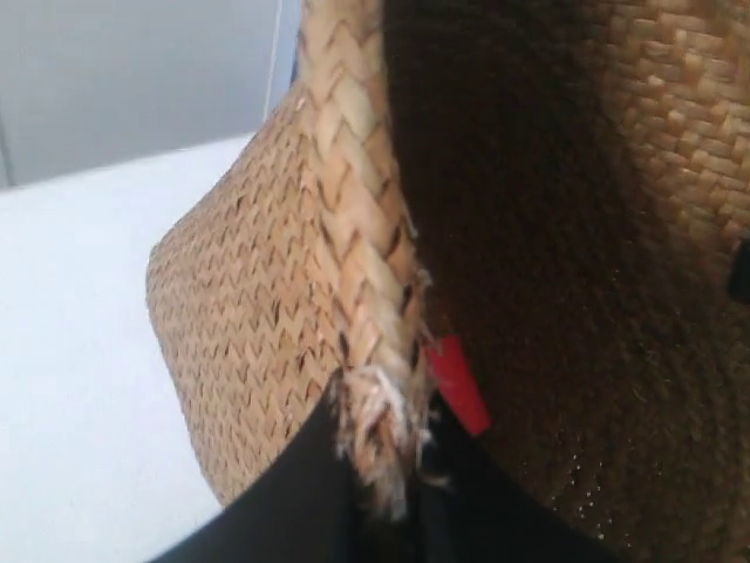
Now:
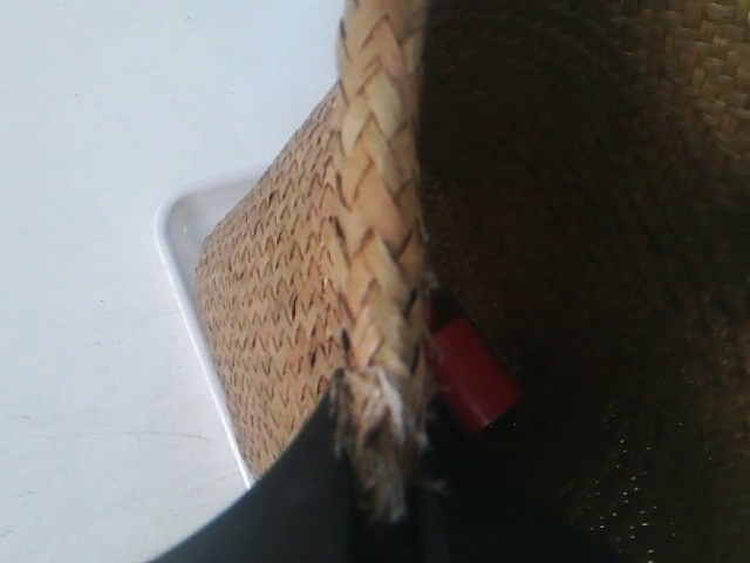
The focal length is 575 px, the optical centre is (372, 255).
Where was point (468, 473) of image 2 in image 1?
on the gripper
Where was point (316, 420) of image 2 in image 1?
on the gripper
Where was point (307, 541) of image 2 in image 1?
on the gripper
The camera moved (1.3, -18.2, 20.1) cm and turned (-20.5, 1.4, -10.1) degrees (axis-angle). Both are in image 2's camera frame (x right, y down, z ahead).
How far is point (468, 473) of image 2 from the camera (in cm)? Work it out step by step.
Same point in image 1: it moves with the camera, so can't triangulate
Estimated depth ≈ 7.7 cm
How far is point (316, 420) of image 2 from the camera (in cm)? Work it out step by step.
Same point in image 1: it moves with the camera, so can't triangulate
Estimated depth ≈ 8.9 cm
